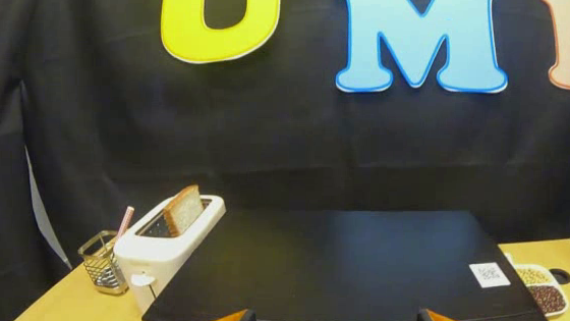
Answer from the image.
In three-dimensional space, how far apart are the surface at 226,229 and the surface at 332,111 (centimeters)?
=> 36 cm
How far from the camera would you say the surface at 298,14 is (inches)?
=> 23 in
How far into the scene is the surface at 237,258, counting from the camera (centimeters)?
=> 31 cm
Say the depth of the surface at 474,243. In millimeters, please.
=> 287 mm
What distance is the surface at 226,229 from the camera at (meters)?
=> 0.38 m
